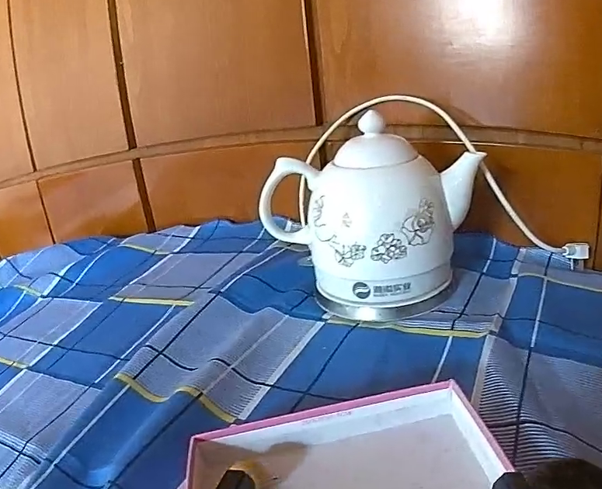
<question>Along the viewing direction, how far away is the spot at pixel (x=502, y=402)? In meters, please.</question>
<answer>0.308 m</answer>
<question>What is the distance between the camera and the spot at pixel (x=255, y=130)? In meters, please.</question>
<answer>0.717 m</answer>
<question>Find the distance between the spot at pixel (x=464, y=296) and the camera. In meters, please.</question>
<answer>0.485 m</answer>
<question>Need the farther of the spot at pixel (x=166, y=47) and the spot at pixel (x=310, y=294) from the camera.</question>
<answer>the spot at pixel (x=166, y=47)</answer>
